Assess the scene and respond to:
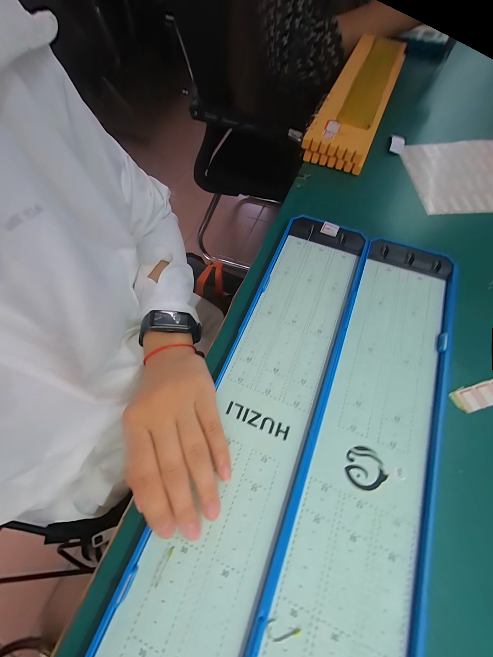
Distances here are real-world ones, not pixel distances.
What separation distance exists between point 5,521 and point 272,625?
0.799 ft

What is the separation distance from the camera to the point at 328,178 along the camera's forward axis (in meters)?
0.310

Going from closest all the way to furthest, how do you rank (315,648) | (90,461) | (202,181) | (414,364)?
(315,648), (414,364), (90,461), (202,181)

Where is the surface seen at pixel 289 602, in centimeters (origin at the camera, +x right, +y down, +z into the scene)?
(2.7, 17.4, 14.6)

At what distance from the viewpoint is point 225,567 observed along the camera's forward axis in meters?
0.153

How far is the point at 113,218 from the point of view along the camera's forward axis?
0.219m

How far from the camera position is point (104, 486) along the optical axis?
23.1 cm

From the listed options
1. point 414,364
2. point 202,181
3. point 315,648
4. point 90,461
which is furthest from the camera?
point 202,181

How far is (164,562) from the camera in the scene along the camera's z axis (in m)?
0.154

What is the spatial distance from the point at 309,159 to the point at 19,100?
0.300 m

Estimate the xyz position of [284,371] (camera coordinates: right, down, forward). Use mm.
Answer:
(34, 38, 203)

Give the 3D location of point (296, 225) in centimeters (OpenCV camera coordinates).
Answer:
(5.8, -11.8, 26.3)

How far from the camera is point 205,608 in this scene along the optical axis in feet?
0.478

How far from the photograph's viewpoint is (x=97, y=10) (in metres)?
1.353

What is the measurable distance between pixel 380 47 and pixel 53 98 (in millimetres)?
516

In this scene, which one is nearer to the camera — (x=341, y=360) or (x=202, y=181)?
(x=341, y=360)

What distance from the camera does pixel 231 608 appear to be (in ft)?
0.476

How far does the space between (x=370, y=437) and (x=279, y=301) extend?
13.8 centimetres

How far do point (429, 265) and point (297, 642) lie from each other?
0.316 metres

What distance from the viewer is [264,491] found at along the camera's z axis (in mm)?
169

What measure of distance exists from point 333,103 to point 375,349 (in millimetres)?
358

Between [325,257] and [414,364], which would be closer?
[414,364]

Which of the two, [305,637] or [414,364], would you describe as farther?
[414,364]
